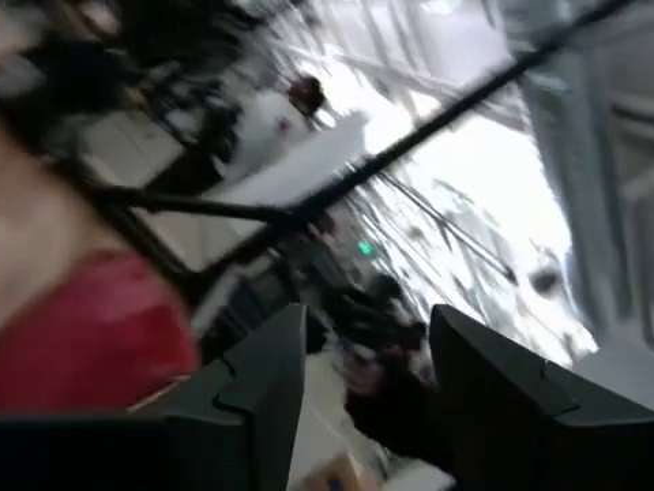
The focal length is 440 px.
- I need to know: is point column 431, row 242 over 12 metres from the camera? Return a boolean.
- False
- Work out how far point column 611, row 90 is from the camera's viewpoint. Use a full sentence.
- In this image, the depth of point column 611, row 90 is roughly 2.43 metres.
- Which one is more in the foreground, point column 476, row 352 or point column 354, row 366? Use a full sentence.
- Out of point column 476, row 352 and point column 354, row 366, closest to the camera is point column 476, row 352.
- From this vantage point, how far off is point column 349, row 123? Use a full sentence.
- The camera sees point column 349, row 123 at a depth of 5.31 metres.
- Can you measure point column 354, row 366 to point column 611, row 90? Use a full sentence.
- The real-world distance between point column 354, row 366 and point column 611, row 90 is approximately 2.49 metres.
